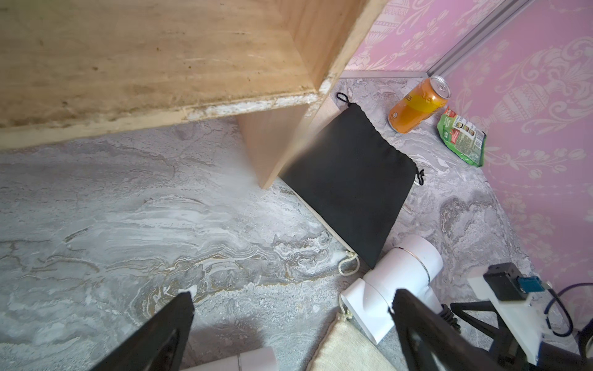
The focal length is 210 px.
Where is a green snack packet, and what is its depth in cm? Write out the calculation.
Pixel: (464, 138)
Opposite edges: (440, 118), (483, 154)
Apparent span = sqrt((483 - 440)^2 + (154 - 118)^2) = 56 px
Physical span: about 14.0 cm
Distance = focal length * physical span / apparent span = 210 * 14.0 / 56 = 52.5 cm
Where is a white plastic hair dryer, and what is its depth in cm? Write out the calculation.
Pixel: (410, 266)
Opposite edges: (361, 326), (441, 258)
Apparent span = sqrt((441 - 361)^2 + (326 - 258)^2) = 105 px
Physical span: about 15.9 cm
Distance = focal length * physical span / apparent span = 210 * 15.9 / 105 = 31.8 cm
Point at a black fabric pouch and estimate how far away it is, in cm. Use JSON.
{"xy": [351, 175], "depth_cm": 38.6}
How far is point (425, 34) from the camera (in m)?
0.513
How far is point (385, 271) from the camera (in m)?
0.313
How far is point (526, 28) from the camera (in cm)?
49.4
